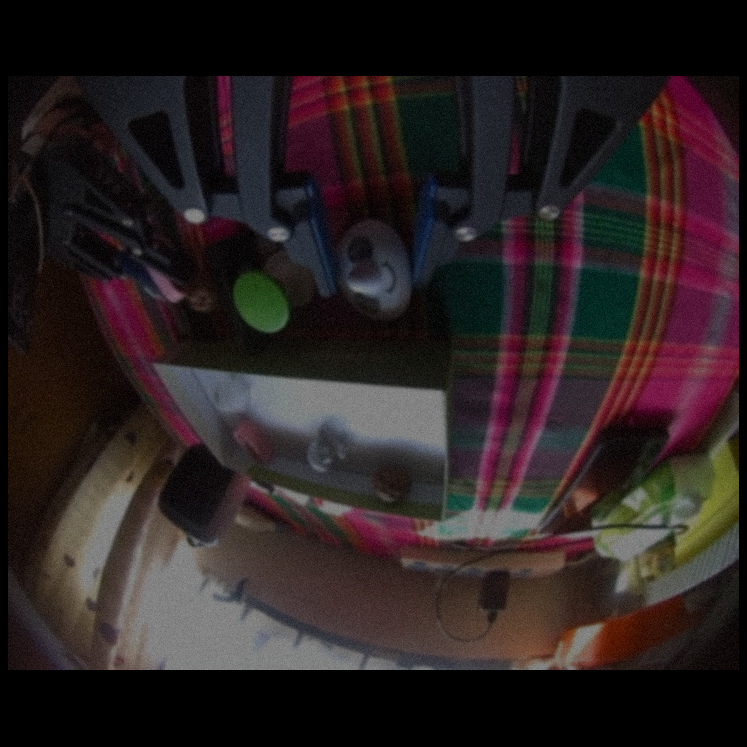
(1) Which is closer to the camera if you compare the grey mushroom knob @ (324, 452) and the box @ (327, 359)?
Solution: The box is closer to the camera.
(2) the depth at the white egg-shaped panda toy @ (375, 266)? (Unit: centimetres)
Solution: Roughly 10.4 cm.
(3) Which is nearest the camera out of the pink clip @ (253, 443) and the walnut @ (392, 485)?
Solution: Going with the walnut.
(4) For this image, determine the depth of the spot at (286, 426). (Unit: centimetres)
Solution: 23.4 cm or so.
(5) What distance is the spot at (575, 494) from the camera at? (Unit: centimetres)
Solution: The spot at (575, 494) sits about 17.1 cm away.
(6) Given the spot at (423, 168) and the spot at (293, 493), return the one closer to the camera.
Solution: The spot at (423, 168) is in front.
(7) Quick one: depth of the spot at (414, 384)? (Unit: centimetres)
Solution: I'd say 11.6 cm.
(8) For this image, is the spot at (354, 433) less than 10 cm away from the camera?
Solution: No
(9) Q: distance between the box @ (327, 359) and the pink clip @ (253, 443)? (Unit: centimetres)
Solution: Straight line: 16.1 cm.
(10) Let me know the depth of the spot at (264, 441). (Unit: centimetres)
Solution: Its depth is about 25.8 cm.
